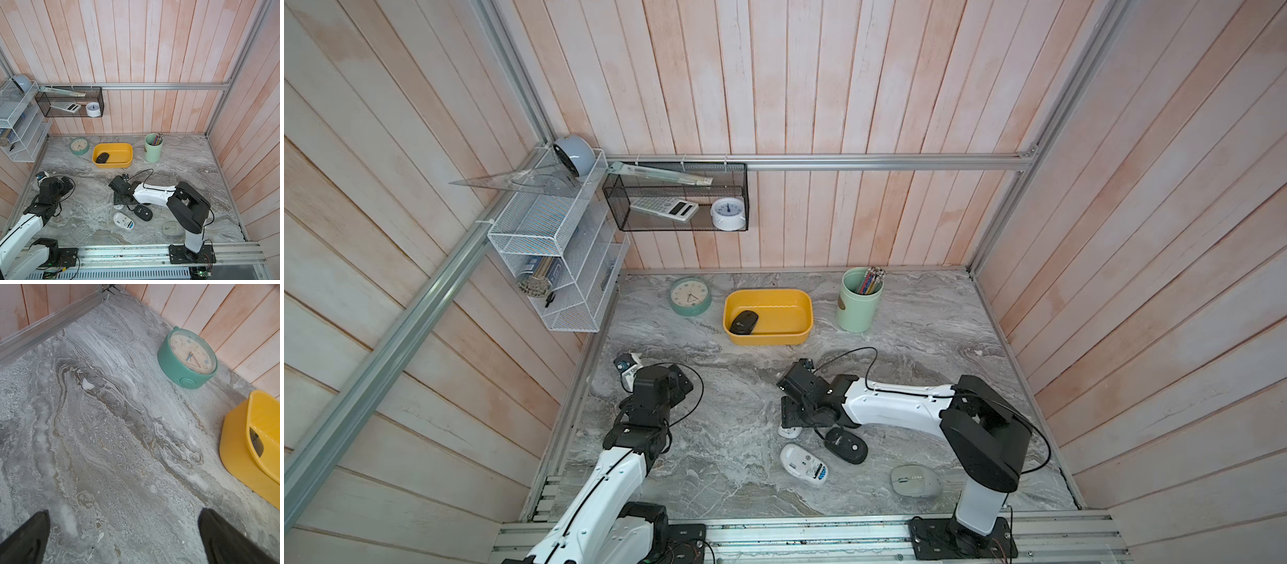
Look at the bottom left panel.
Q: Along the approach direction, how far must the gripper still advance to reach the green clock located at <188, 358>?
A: around 27.6 centimeters
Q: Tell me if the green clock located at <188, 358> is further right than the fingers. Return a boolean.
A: true
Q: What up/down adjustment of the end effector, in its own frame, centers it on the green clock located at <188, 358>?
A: up 5.7 centimeters
